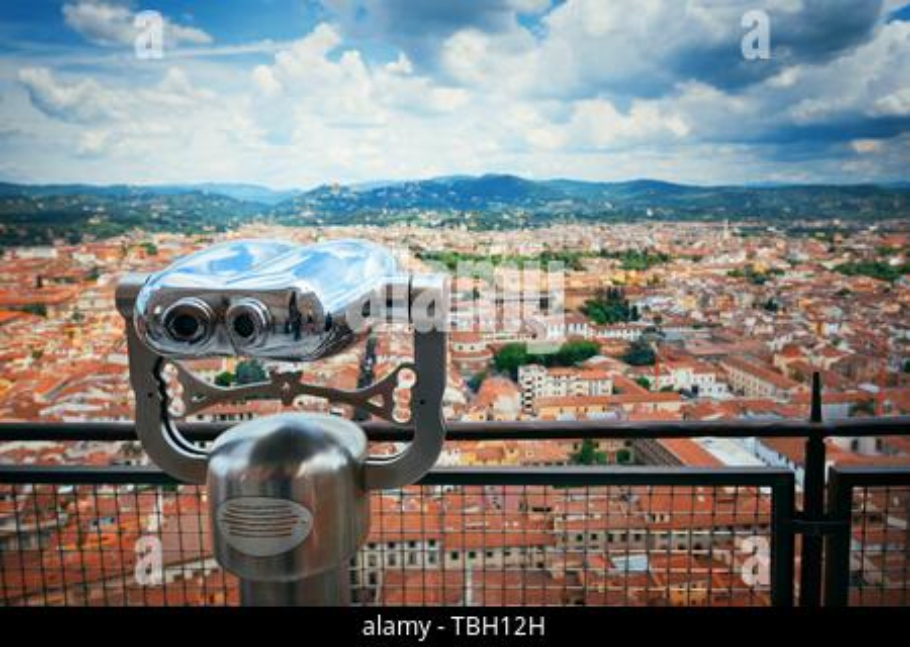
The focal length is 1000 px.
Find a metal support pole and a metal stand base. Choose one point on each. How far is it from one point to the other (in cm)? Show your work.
Metal support pole: at (813, 506), depth: about 185.1 cm
Metal stand base: at (300, 591), depth: about 141.1 cm
Offset in the image plane: about 88.0 cm
Depth offset = 185.1 - 141.1 = 44.0 cm
Total distance = sqrt(offset in the image plane^2 + depth offset^2) = sqrt(88.0^2 + 44.0^2) = 98.4 cm
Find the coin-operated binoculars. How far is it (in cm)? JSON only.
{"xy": [292, 451], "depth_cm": 136.1}
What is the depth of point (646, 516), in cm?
191.8
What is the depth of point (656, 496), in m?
1.903
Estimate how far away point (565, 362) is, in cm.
251.9
